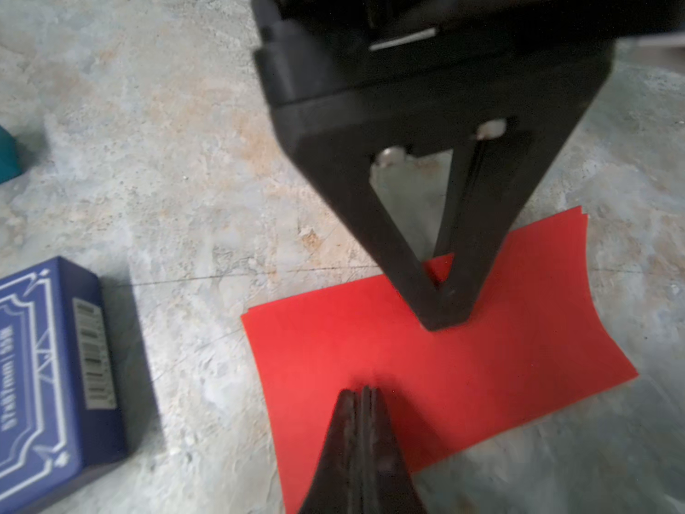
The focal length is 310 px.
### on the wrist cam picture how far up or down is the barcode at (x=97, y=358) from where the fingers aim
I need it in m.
up 0.015 m

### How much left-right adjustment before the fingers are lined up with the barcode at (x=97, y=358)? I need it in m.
left 0.079 m

